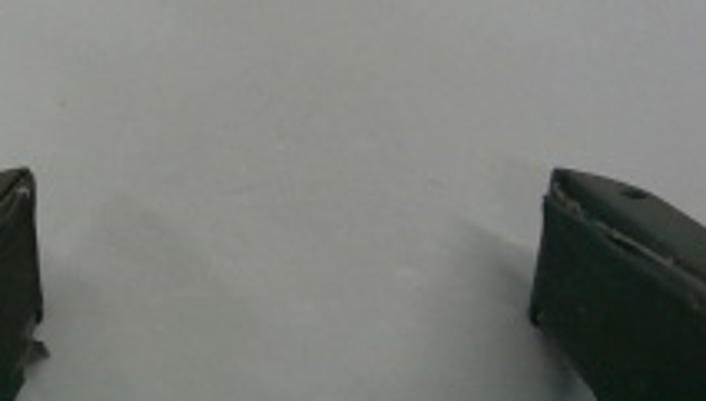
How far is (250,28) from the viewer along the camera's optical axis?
0.132 meters

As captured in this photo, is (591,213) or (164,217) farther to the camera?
(164,217)

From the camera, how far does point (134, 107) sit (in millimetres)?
121

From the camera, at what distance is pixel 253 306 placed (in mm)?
110

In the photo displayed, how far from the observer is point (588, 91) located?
0.136 metres

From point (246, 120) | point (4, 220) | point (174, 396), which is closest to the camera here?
point (4, 220)

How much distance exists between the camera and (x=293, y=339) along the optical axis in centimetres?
10.9

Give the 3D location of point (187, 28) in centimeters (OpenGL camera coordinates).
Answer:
(-3.1, 3.2, -13.0)

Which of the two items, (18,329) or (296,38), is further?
(296,38)

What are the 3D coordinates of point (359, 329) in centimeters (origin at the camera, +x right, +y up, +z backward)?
(0.1, -1.9, -11.1)

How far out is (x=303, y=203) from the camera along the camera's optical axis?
0.118 metres

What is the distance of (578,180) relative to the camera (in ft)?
0.305

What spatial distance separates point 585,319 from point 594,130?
0.053m

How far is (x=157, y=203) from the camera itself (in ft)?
0.375

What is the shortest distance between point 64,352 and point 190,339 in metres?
0.019

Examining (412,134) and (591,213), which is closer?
(591,213)

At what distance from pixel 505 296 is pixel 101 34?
0.083 meters

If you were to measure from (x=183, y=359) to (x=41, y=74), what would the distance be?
0.189 feet

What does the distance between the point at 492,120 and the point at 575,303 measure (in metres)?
0.048

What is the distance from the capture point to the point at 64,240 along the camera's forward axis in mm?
109

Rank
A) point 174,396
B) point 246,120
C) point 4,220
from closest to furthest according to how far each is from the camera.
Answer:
point 4,220, point 174,396, point 246,120

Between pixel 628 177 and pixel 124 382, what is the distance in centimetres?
8.8

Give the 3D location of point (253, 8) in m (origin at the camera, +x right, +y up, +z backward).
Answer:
(-0.019, 0.036, -0.134)
